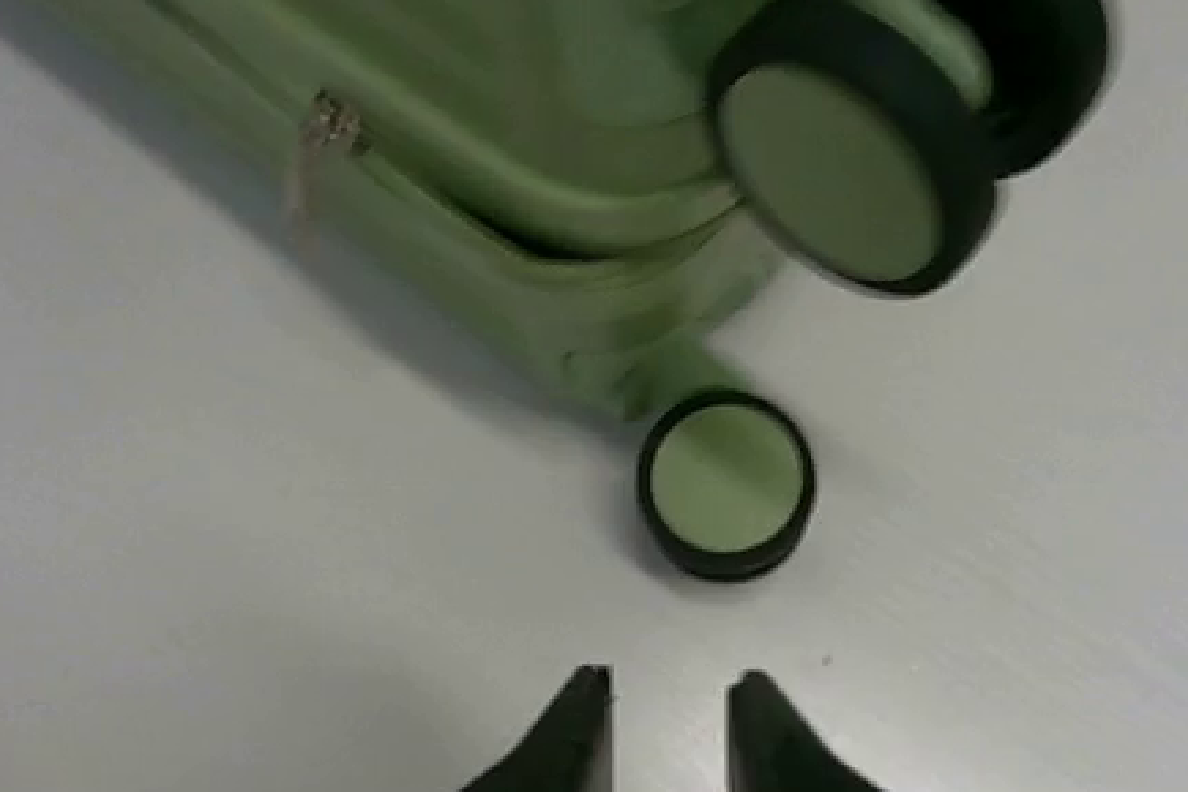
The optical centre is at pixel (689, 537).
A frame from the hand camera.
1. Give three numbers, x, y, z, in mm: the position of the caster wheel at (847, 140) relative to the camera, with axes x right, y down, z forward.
(26, -64, 173)
